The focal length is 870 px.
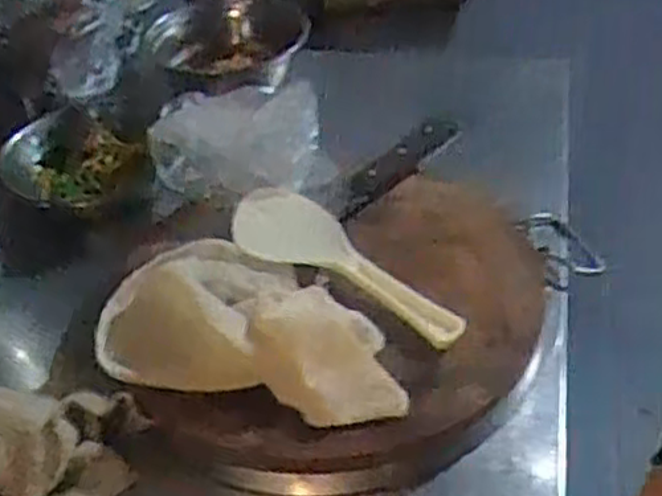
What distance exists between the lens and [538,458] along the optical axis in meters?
0.635

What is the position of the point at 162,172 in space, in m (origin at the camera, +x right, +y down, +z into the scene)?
(-0.164, -0.074, 0.847)

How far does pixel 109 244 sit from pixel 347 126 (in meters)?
0.430

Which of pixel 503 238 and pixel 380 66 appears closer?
pixel 503 238

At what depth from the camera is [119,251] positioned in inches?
33.94

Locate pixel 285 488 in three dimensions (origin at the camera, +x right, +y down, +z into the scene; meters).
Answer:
(-0.032, 0.166, 0.611)

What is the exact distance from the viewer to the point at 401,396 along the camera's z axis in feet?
2.023

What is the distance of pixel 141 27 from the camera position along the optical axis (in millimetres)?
1076

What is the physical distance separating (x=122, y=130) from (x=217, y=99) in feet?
0.393

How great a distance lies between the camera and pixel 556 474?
0.627m

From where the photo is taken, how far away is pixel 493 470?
62.4 cm

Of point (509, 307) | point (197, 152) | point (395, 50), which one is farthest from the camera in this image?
point (395, 50)

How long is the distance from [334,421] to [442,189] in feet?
0.987

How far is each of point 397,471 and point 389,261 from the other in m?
0.179

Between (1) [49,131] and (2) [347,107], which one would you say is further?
(2) [347,107]

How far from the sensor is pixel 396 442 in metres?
0.609

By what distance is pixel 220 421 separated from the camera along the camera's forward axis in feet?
2.014

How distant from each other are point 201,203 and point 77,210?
121 millimetres

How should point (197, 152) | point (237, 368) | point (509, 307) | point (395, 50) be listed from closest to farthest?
point (237, 368) → point (509, 307) → point (197, 152) → point (395, 50)

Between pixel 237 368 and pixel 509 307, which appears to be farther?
pixel 509 307

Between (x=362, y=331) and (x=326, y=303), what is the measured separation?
3.4cm

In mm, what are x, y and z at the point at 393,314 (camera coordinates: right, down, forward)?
(48, 50, 666)

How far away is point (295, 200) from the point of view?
0.781 m
